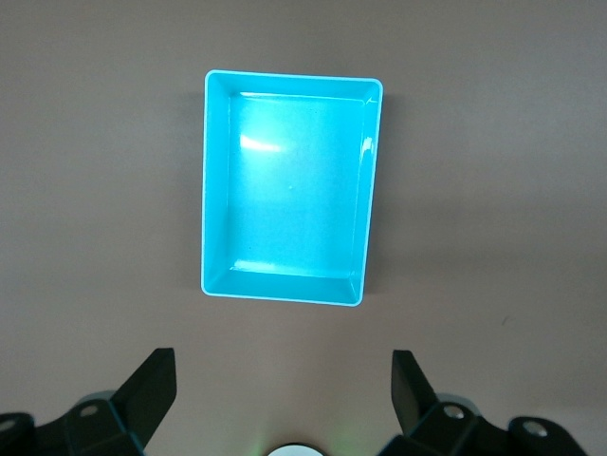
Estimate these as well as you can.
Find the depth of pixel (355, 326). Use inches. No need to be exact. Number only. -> 26
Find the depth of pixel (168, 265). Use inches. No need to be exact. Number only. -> 26
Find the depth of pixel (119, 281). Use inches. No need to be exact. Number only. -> 26
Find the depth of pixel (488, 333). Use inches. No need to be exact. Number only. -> 26
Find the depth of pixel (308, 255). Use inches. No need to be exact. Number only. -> 25
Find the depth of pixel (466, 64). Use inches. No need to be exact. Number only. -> 23
